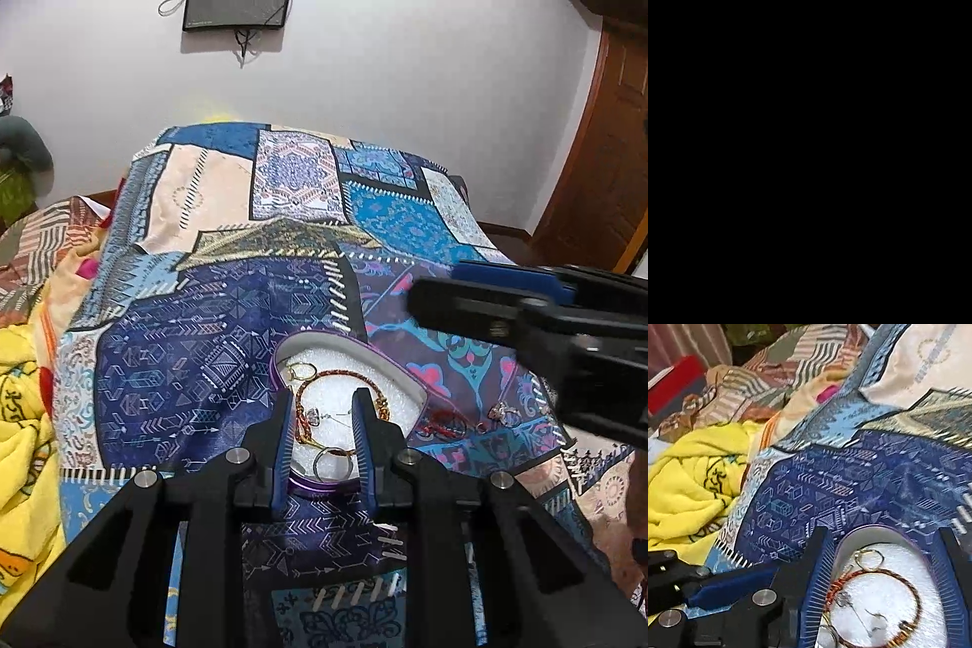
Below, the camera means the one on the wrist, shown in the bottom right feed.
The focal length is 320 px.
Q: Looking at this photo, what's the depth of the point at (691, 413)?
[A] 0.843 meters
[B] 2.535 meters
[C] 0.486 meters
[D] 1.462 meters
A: [A] 0.843 meters
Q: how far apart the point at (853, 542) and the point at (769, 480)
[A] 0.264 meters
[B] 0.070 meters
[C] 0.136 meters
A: [C] 0.136 meters
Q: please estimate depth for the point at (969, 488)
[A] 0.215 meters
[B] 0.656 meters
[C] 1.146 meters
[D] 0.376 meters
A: [A] 0.215 meters
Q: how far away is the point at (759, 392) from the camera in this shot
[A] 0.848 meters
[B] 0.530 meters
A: [A] 0.848 meters
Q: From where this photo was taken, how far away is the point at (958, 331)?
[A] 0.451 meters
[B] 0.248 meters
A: [A] 0.451 meters
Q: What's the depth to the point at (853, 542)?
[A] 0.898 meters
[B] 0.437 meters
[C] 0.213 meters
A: [C] 0.213 meters
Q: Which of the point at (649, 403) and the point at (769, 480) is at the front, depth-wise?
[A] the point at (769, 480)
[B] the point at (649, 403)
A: [A] the point at (769, 480)
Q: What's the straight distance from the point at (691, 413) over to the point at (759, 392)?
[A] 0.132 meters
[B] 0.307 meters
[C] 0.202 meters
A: [C] 0.202 meters
